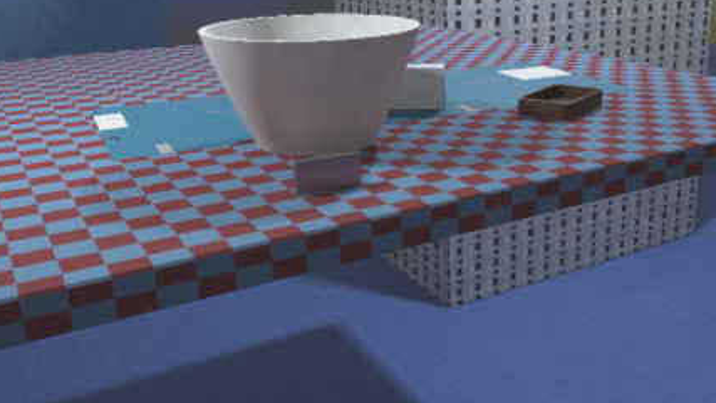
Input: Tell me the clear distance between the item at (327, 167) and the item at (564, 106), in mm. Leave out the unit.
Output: 265
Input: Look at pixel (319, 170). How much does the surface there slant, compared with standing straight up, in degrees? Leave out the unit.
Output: 0
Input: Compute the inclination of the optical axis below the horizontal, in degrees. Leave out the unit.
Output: 20
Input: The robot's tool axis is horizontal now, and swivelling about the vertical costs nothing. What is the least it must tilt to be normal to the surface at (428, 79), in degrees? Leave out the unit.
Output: 0
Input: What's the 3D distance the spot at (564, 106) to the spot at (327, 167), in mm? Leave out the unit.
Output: 298
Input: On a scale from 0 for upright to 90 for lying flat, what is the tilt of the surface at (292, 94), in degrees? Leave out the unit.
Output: 22
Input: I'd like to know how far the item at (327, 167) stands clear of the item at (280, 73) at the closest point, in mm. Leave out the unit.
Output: 64
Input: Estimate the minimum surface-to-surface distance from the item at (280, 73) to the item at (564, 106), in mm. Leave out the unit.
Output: 143
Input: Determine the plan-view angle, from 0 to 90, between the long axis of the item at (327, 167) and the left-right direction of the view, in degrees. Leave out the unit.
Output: 24
